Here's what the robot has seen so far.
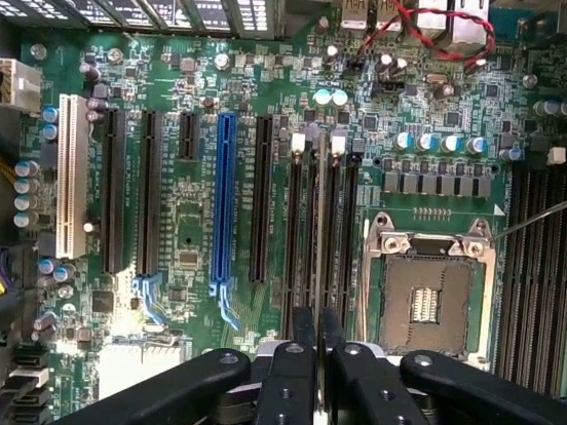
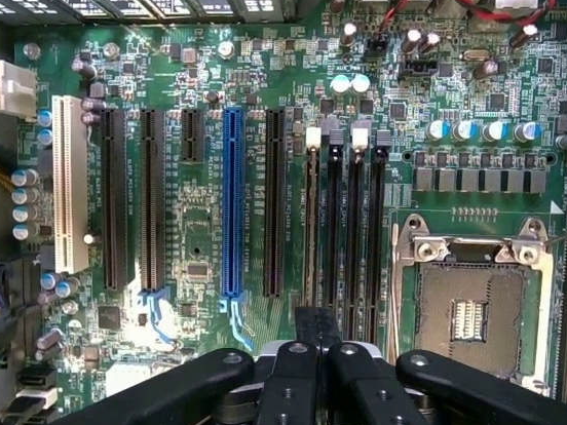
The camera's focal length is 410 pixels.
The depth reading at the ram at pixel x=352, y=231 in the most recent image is 19.5 centimetres.
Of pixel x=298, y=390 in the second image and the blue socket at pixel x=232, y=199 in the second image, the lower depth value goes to pixel x=298, y=390 in the second image.
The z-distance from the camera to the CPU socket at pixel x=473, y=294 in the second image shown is 19.5 centimetres.
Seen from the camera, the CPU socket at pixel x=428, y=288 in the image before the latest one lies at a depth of 22.8 centimetres.
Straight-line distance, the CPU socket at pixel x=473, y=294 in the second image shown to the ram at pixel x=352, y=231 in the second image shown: 6.6 centimetres.
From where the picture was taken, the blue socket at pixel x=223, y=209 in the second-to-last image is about 21.4 centimetres away.
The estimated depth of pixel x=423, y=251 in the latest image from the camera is 19.0 centimetres.
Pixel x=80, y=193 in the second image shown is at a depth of 19.8 centimetres.
